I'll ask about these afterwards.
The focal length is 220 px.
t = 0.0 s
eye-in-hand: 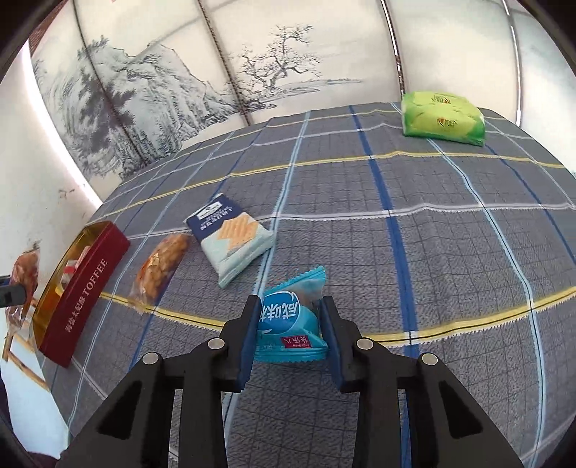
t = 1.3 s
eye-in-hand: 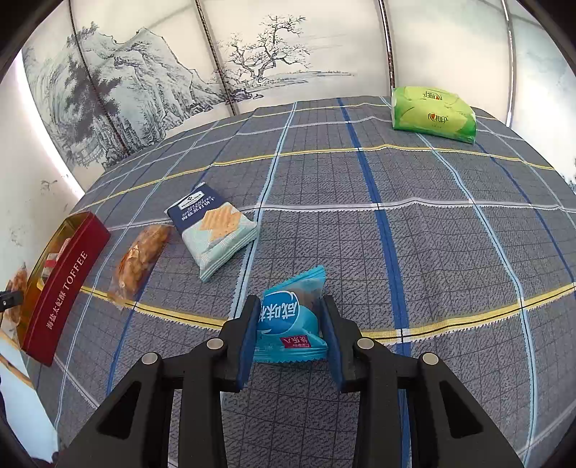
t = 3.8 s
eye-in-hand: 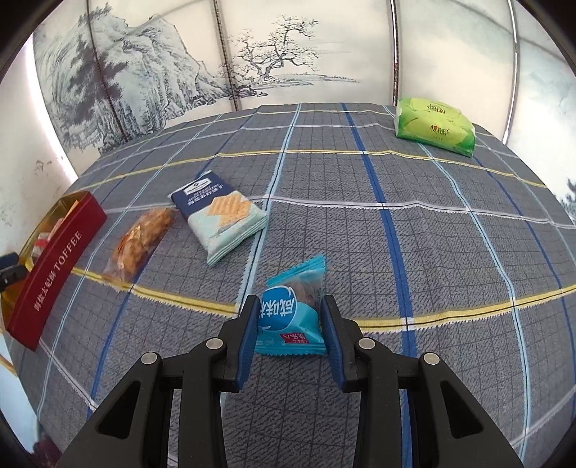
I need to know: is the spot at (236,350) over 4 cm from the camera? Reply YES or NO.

YES

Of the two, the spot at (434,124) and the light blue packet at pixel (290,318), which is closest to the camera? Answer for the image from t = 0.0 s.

the light blue packet at pixel (290,318)

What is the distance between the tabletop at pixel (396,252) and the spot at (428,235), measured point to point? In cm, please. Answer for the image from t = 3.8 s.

3.8 cm

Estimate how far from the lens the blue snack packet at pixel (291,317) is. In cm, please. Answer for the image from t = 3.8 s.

10.0 cm

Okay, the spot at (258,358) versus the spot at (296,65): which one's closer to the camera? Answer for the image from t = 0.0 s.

the spot at (258,358)

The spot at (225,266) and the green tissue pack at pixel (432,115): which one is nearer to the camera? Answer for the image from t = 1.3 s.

the spot at (225,266)

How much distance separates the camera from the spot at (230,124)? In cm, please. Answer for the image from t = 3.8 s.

41.1 cm

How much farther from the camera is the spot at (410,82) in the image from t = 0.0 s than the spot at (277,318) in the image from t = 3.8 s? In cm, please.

33.3 cm

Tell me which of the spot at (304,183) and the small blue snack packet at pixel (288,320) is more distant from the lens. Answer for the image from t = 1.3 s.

the spot at (304,183)

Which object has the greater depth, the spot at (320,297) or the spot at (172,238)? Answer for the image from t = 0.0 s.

the spot at (172,238)

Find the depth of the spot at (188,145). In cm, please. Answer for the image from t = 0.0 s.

71.2 cm

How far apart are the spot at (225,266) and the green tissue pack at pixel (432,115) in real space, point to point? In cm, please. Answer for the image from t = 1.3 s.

32.4 cm

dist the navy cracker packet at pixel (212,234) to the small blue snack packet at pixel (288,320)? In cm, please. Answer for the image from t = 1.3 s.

10.5 cm

